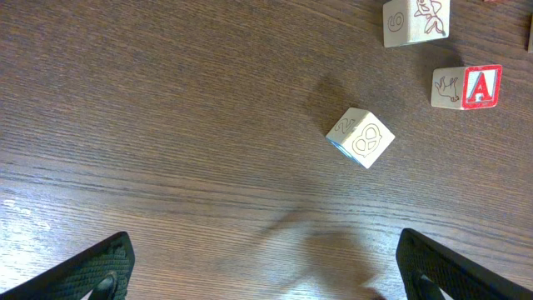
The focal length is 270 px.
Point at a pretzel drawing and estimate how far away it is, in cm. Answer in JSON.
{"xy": [367, 140], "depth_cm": 18.8}
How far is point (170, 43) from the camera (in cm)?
18.4
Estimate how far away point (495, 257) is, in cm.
27.4
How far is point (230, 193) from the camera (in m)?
0.215
